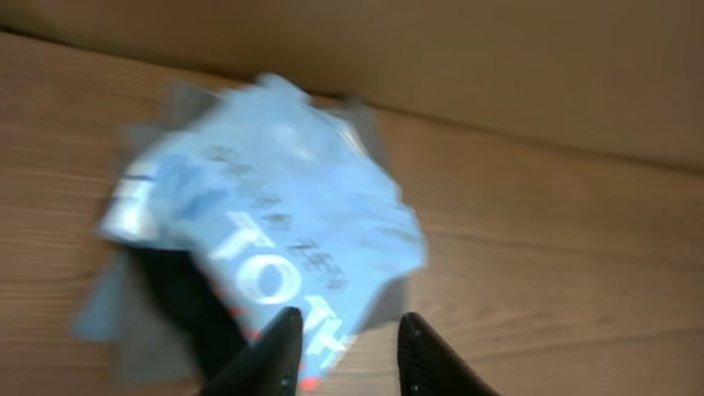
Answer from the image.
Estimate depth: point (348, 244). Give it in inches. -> Somewhere near 11.8 in.
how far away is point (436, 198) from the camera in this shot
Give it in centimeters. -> 47.8 cm.
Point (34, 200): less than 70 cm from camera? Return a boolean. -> true
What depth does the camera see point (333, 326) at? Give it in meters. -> Around 0.293 m.
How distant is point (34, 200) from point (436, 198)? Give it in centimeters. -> Roughly 45.1 cm in a straight line.
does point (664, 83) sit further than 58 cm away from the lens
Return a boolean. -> false
